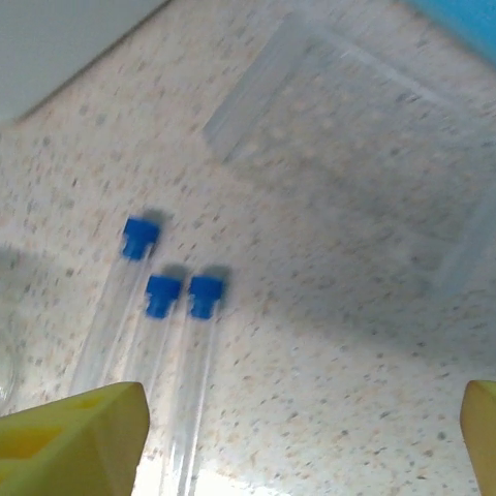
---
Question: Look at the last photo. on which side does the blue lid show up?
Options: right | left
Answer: left

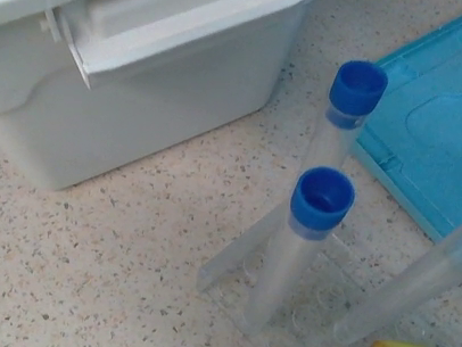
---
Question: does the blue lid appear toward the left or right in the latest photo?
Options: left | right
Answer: right

